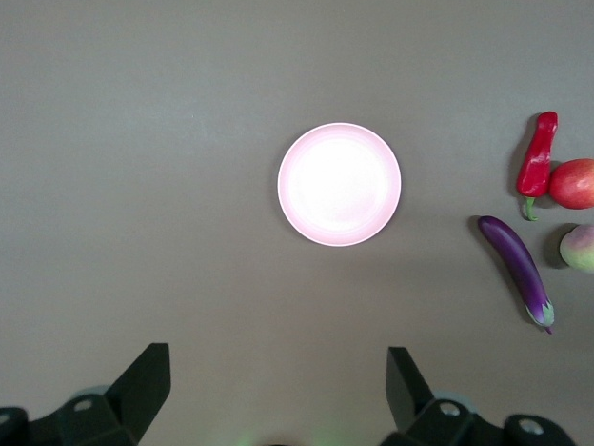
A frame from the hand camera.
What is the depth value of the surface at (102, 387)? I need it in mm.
688 millimeters.
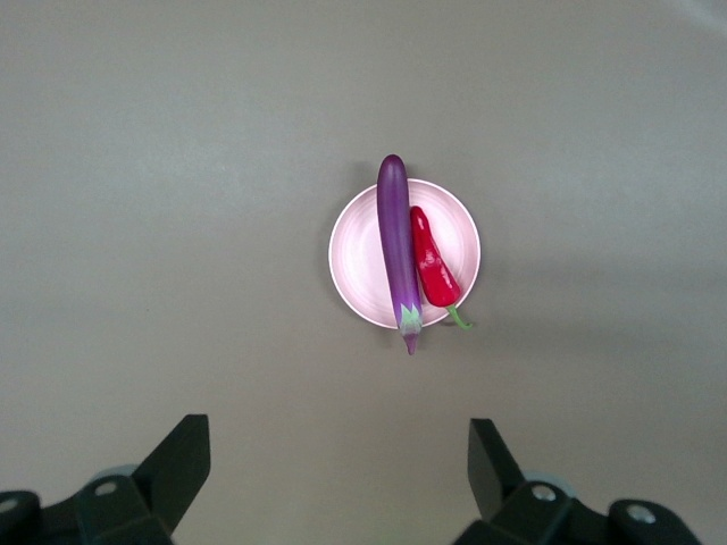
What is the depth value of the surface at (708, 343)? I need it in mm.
623 millimeters.
